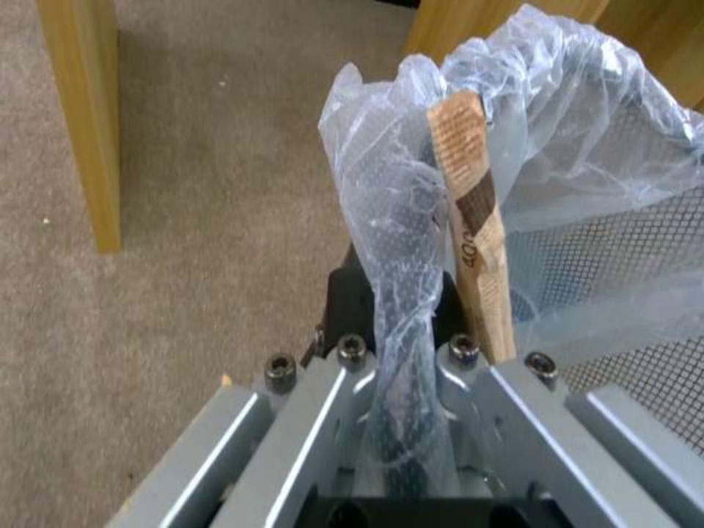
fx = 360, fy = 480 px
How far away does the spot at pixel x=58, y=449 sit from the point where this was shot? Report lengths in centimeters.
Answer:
35.2 cm
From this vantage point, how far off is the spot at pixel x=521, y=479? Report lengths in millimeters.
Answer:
77 mm
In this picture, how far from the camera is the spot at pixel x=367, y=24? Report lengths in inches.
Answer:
39.8 in
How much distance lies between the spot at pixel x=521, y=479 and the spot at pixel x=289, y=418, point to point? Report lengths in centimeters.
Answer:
5.1 cm
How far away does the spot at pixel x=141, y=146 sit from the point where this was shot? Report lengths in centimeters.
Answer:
55.1 cm
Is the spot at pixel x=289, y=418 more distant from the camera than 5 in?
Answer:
no
